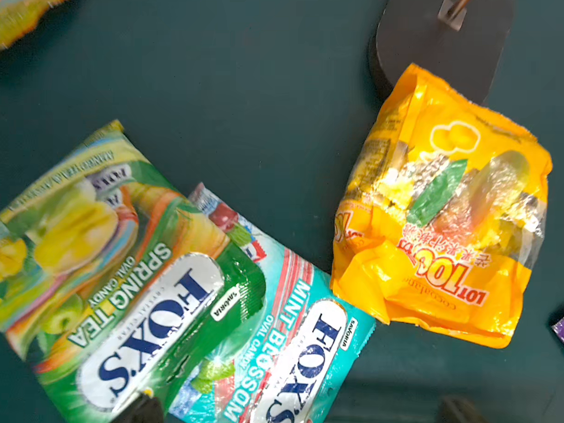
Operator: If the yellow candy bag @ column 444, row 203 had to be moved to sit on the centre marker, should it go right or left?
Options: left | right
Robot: left
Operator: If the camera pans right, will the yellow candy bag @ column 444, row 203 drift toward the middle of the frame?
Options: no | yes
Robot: yes
